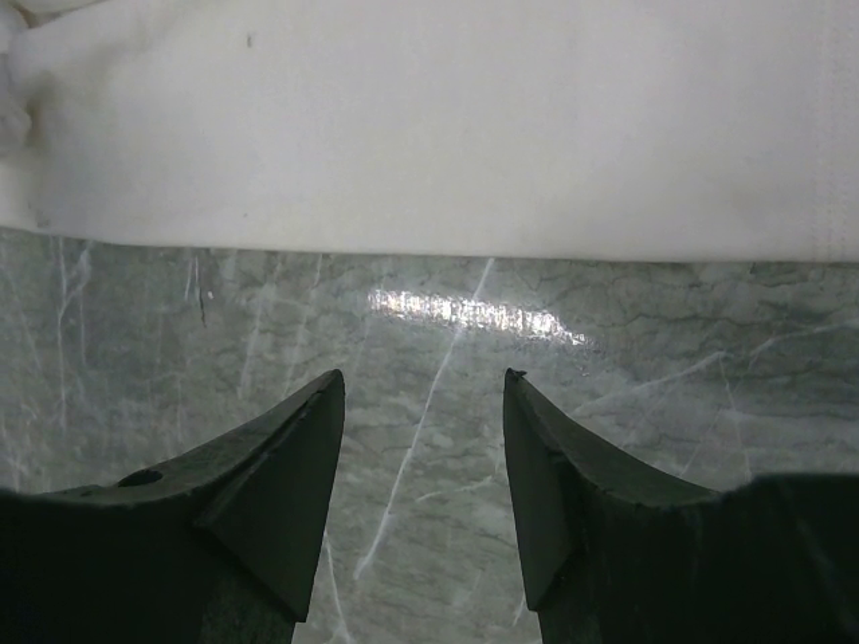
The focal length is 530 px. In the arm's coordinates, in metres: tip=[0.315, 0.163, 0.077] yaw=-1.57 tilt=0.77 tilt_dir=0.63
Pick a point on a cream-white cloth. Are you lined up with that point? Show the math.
Cream-white cloth: at (678, 130)
Where the gripper would land if lowered straight down: (511, 327)
Error right in the image ~ 0.053 m
Error up in the image ~ 0.070 m
Image right, in the arm's axes = (cos(yaw), sin(yaw)) = (cos(-1.57), sin(-1.57)) = (0.001, -1.000)
Image up, in the arm's axes = (-sin(yaw), cos(yaw)) = (1.000, 0.001)
Move = error right * image right + error up * image up = 0.053 * (0.001, -1.000) + 0.070 * (1.000, 0.001) = (0.070, -0.053) m
Target = tip + move = (0.315, 0.163) + (0.070, -0.053) = (0.385, 0.110) m
Distance to move = sqrt(0.070**2 + (-0.053)**2) = 0.088 m
Lined up (within 0.02 m)? 0.088 >= 0.02, so no
